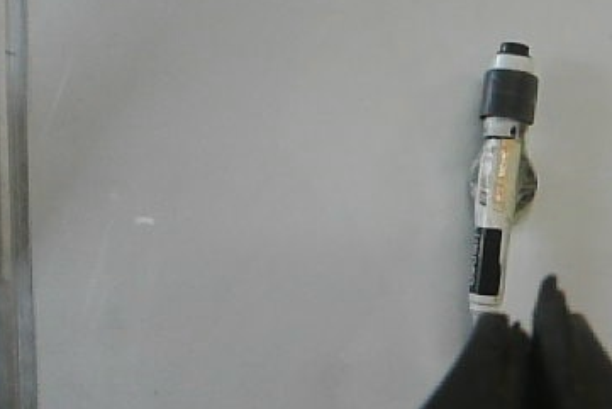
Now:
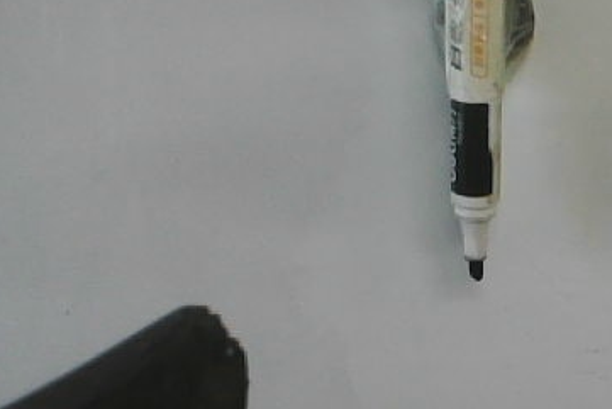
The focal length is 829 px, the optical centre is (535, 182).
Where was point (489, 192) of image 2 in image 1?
[496, 293]
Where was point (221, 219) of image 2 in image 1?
[293, 320]
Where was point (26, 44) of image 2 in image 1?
[185, 185]
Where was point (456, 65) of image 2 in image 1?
[483, 203]
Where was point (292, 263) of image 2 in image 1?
[340, 359]
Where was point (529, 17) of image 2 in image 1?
[533, 182]
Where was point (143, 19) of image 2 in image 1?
[271, 172]
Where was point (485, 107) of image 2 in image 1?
[499, 232]
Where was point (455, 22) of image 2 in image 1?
[485, 175]
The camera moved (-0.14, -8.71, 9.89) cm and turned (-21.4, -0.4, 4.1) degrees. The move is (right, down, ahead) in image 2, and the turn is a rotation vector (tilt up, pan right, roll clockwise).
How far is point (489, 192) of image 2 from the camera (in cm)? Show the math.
Match in image 1: (496, 293)
Lens distortion: small
With the camera's turn undone = (496, 293) rotated by (21.4, 0.4, -4.1) degrees = (498, -19)
Disparity in y = -19 - 192 = -211 px
Pixels from centre = -19 - 182 = -201 px
Depth = (focal length · move down - pixels from centre · move ahead) / disparity = (829 · (-8.71) - (-201) · 9.89) / (-211) = (-7220.59 - (-1987.89)) / (-211) = -5232.7 / (-211) = 24.8 cm
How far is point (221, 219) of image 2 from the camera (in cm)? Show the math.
Match in image 1: (293, 320)
Lens distortion: small
With the camera's turn undone = (293, 320) rotated by (21.4, 0.4, -4.1) degrees = (298, 24)
Disparity in y = 24 - 219 = -195 px
Pixels from centre = 24 - 182 = -158 px
Depth = (focal length · move down - pixels from centre · move ahead) / disparity = (829 · (-8.71) - (-158) · 9.89) / (-195) = (-7220.59 - (-1562.62)) / (-195) = -5657.97 / (-195) = 29.0 cm
